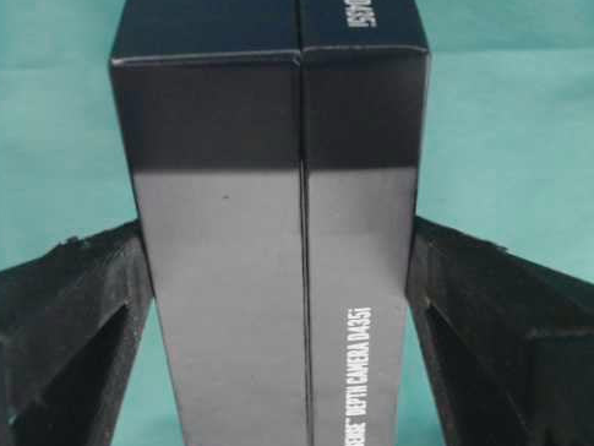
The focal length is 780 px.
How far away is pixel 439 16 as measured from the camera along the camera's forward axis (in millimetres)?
278

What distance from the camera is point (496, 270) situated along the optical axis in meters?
0.122

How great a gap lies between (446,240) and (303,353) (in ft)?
0.142

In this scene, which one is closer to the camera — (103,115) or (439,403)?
(439,403)

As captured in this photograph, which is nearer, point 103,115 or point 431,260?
point 431,260

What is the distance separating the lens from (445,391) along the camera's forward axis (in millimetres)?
136

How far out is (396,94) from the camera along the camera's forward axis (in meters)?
0.125

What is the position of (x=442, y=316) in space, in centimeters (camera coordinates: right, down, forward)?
(2.5, 1.6, 13.7)

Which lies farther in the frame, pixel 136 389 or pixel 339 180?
pixel 136 389

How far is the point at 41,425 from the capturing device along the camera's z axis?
0.122 m

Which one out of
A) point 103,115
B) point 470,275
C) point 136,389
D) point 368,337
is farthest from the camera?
point 136,389

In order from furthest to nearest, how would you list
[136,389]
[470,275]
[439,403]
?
1. [136,389]
2. [439,403]
3. [470,275]

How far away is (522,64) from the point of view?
293mm

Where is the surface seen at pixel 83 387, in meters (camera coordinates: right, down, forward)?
(-0.036, 0.028, 0.132)

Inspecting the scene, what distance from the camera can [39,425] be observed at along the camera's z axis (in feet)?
0.398

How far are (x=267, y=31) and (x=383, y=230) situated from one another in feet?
0.143

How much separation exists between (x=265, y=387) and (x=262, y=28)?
82 mm

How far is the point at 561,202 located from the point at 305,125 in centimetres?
23.1

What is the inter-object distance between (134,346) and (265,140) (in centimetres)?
5.3

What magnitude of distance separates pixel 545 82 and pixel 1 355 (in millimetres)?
253

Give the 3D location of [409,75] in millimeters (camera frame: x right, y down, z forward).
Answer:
(18, -23, 123)

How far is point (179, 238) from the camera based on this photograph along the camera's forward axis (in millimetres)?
144

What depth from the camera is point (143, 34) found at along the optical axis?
0.124 m
